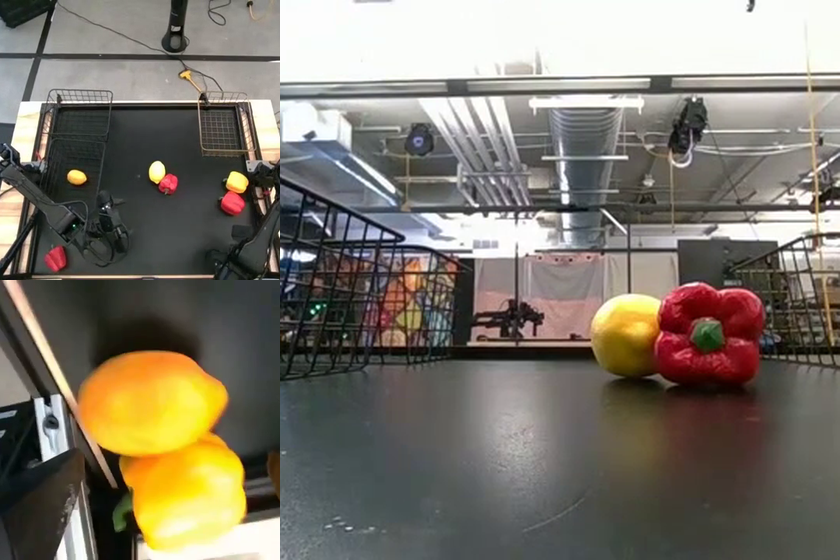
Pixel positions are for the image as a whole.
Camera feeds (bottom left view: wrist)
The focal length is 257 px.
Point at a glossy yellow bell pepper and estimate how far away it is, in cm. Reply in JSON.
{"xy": [182, 494], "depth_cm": 14.4}
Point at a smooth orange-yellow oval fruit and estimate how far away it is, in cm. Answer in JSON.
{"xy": [147, 400], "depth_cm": 12.5}
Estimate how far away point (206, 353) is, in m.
0.159
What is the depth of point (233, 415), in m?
0.190
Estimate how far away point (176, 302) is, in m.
0.140
